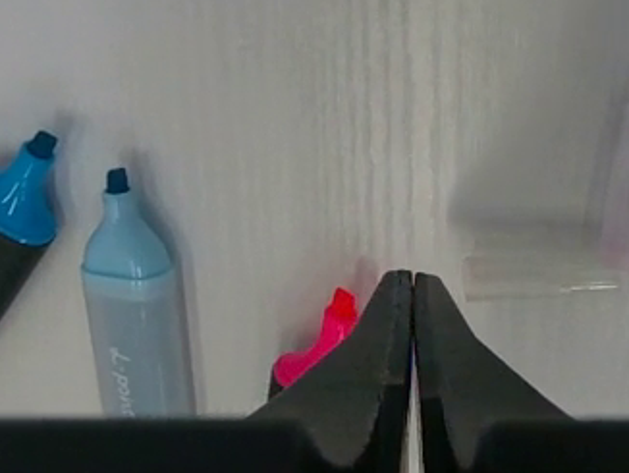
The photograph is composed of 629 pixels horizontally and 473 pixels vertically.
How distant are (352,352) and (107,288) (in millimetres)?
105

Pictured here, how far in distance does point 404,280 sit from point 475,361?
4.6 cm

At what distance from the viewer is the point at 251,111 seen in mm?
173

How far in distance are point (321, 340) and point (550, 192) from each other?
63 mm

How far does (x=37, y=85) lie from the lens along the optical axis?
19.2cm

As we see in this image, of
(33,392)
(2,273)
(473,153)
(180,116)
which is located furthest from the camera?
(33,392)

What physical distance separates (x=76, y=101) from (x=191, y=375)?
0.077 meters

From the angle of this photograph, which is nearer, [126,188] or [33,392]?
[126,188]

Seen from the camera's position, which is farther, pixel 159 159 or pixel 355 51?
pixel 159 159

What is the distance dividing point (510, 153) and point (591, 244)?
0.086ft

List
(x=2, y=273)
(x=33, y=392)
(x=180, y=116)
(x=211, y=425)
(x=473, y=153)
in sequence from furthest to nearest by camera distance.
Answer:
(x=33, y=392), (x=2, y=273), (x=180, y=116), (x=473, y=153), (x=211, y=425)

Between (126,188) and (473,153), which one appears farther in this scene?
(126,188)

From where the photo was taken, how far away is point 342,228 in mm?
176

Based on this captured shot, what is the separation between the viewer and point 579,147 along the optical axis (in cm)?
14.8

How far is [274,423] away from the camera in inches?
1.46

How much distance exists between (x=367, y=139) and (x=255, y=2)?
3.8cm

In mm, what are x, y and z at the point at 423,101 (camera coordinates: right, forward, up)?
(23, 157, 29)

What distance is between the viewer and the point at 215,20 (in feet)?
0.551

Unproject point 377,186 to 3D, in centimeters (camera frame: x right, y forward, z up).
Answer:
(1.4, 16.9, 1.1)

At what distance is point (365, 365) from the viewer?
0.319 ft

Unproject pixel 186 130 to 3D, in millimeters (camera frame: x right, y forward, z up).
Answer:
(-29, 181, 25)

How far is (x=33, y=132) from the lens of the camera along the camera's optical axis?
0.649ft

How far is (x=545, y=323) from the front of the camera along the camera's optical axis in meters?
0.166
